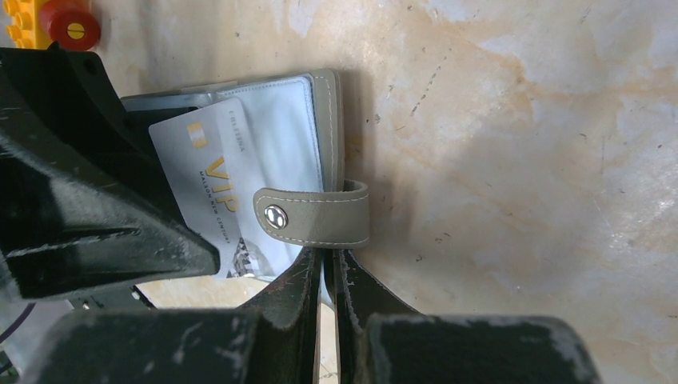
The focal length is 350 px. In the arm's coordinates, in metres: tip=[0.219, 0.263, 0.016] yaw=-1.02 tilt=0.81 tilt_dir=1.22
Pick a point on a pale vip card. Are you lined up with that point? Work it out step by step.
Pale vip card: pixel (185, 136)
Spot straight below the gripper: (337, 237)
Error right in the picture ≈ -0.070 m
Error up in the picture ≈ 0.043 m
Picture right, in the arm's axes = (cos(yaw), sin(yaw)) = (cos(-1.02), sin(-1.02)) = (0.523, -0.852)
Picture up, in the arm's axes = (-sin(yaw), cos(yaw)) = (0.852, 0.523)
Move = error right · picture right + error up · picture up = -0.070 · (0.523, -0.852) + 0.043 · (0.852, 0.523) = (0.000, 0.082) m
New position = tip + move = (0.219, 0.263) + (0.000, 0.082) = (0.219, 0.345) m
Length of the move = √(0.000² + 0.082²) = 0.082 m
Lined up (within 0.02 m)? 0.082 ≥ 0.02, so no
